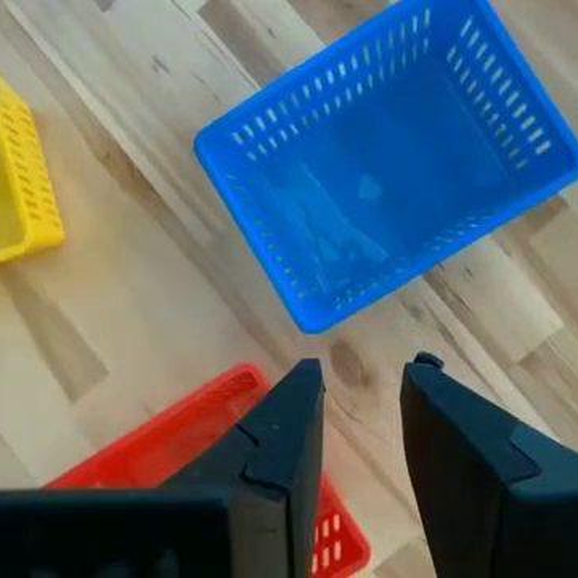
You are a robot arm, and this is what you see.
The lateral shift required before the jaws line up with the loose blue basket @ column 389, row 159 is 0.031 m to the right.
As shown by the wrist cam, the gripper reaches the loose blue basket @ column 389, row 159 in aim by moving up.
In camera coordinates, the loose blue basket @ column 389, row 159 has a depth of 0.294 m.
